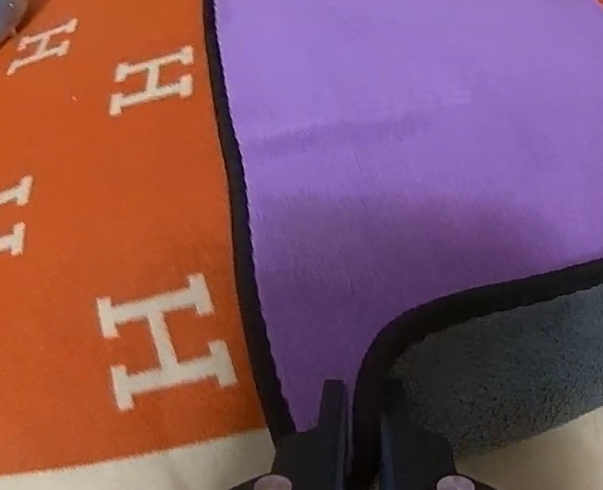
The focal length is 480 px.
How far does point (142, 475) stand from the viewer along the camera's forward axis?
0.143 metres

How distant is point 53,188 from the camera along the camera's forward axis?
20.8 centimetres

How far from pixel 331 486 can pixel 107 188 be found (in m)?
0.174

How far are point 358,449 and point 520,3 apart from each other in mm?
305

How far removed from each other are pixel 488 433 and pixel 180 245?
134mm

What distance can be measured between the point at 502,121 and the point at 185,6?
0.698 feet

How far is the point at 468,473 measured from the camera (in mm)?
139

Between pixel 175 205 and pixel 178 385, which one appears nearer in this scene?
pixel 178 385

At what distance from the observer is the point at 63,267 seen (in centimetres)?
18.6

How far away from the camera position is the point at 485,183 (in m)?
0.195

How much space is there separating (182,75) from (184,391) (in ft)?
0.550

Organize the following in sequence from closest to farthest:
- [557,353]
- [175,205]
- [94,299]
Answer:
[557,353] < [94,299] < [175,205]

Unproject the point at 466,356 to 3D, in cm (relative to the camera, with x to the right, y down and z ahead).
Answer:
(4.8, 3.2, 13.1)

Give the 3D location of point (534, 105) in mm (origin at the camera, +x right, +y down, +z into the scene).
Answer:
(120, -75, 222)

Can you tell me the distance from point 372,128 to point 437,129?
3.1cm

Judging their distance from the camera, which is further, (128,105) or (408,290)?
(128,105)

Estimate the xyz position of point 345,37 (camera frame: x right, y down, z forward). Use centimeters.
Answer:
(2.2, -11.6, 24.9)

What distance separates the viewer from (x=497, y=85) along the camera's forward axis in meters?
0.229

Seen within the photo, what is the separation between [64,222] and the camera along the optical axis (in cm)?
19.8

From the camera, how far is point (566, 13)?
27.0 cm

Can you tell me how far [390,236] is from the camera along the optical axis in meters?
0.183

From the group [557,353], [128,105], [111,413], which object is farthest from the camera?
[128,105]

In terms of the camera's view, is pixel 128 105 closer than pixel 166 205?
No
